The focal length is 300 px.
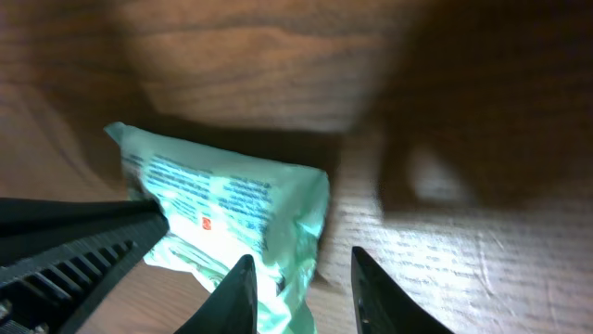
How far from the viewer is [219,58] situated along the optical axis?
11.7cm

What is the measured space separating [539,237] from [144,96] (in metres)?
0.166

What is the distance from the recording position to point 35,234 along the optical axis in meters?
0.116

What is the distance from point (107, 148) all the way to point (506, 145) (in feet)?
0.658

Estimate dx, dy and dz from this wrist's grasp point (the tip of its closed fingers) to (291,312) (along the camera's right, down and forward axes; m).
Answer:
(-0.001, 0.019, 0.015)

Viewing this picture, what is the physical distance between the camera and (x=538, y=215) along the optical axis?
8.2 centimetres

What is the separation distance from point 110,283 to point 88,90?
10.9 cm

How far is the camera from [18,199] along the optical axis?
12.7 centimetres

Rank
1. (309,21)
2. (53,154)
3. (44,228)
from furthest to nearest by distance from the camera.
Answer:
(53,154)
(44,228)
(309,21)

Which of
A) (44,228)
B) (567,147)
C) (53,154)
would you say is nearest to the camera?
(567,147)

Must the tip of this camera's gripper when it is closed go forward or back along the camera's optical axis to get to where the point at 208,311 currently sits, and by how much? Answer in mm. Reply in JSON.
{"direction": "back", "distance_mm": 32}

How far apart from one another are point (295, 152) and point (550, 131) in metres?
0.076

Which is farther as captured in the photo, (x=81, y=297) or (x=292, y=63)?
(x=81, y=297)

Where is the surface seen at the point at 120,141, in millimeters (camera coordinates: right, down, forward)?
(-88, -12, 152)

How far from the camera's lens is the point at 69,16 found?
6.13 inches

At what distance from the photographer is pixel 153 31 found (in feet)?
0.425

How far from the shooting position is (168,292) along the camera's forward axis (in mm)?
212

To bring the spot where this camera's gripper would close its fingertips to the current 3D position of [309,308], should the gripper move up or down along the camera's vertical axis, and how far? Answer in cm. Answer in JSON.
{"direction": "down", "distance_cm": 3.3}

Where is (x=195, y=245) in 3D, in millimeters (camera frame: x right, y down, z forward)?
(-44, 35, 133)

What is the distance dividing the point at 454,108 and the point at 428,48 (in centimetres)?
1.8

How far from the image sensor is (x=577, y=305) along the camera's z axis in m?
0.085

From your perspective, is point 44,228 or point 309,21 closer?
point 309,21

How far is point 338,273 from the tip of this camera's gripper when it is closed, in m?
0.037

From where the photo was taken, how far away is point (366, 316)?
0.082m

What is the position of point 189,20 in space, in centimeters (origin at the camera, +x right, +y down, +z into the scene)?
(-4.1, -5.7, 11.8)

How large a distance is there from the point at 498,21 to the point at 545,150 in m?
0.035
